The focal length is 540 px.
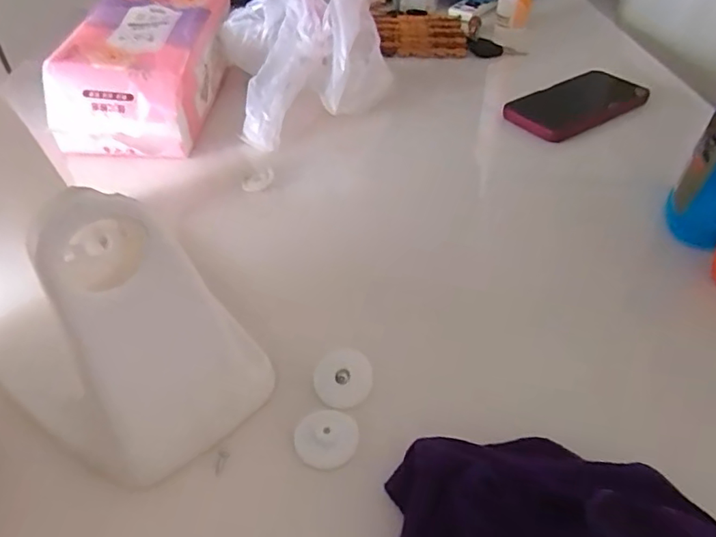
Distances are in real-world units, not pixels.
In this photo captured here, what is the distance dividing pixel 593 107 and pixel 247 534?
21.22 inches

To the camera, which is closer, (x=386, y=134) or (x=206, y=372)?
(x=206, y=372)

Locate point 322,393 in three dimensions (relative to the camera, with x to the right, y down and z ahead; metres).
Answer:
(-0.021, 0.075, 0.325)

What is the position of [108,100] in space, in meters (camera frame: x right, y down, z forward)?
(-0.233, -0.156, 0.501)

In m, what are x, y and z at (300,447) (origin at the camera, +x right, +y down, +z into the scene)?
(-0.033, 0.101, 0.303)

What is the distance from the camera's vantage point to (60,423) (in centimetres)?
30.0

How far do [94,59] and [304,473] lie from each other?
43.5 cm

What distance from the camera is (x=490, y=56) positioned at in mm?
717

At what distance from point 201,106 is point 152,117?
0.078 m

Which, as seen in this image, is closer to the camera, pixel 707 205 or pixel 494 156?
pixel 707 205

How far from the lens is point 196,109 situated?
0.571 meters

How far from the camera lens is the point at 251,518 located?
0.282m

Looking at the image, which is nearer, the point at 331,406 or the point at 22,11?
the point at 331,406

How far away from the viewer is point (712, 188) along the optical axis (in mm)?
404

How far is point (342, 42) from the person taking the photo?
540mm

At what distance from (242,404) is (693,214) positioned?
370 millimetres

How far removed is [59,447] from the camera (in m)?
0.306

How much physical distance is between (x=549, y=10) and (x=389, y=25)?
274 millimetres

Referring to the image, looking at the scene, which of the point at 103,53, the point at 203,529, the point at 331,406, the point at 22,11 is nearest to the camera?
the point at 203,529

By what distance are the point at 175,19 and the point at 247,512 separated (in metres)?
0.517

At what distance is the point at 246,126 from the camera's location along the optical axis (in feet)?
1.767

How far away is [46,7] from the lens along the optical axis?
1.743 metres

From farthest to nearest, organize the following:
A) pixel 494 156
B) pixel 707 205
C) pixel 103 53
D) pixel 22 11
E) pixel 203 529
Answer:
pixel 22 11
pixel 494 156
pixel 103 53
pixel 707 205
pixel 203 529
